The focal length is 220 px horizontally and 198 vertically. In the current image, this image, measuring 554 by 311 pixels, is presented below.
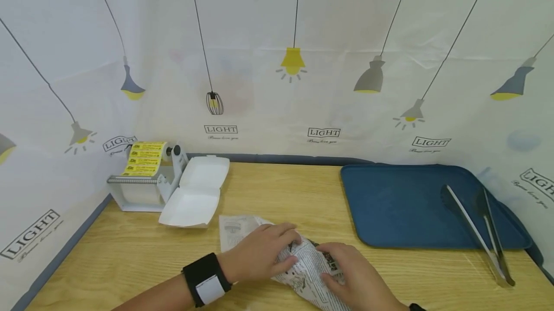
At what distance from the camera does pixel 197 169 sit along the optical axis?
0.62m

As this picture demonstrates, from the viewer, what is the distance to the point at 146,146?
563 millimetres

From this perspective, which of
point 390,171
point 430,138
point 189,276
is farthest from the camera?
point 390,171

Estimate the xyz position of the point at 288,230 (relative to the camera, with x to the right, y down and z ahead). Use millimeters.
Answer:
(24, 163, 424)

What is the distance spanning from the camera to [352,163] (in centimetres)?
67.4

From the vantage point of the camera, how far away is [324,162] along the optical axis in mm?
680

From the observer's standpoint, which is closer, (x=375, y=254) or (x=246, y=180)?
(x=375, y=254)

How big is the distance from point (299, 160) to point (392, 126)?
282mm

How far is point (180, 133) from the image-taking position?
0.62 m

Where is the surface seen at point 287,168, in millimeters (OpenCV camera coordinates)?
(35, 43, 668)

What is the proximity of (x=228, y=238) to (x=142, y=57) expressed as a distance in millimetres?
458

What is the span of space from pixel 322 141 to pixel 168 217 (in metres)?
0.46

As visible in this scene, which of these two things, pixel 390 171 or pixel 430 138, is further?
pixel 390 171

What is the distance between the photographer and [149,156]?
1.806 feet

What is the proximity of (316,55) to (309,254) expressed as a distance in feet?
1.50

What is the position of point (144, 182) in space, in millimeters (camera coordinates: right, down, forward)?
(-306, 69, 504)

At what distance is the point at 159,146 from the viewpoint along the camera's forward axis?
56.2 centimetres

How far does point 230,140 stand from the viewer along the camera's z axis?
2.145ft

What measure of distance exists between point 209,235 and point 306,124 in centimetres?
39.9

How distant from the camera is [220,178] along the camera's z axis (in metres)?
0.60

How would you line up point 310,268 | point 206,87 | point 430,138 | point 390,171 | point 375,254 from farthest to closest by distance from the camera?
point 390,171 → point 430,138 → point 206,87 → point 375,254 → point 310,268

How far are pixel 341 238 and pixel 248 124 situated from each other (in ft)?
1.31

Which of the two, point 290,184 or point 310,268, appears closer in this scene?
point 310,268
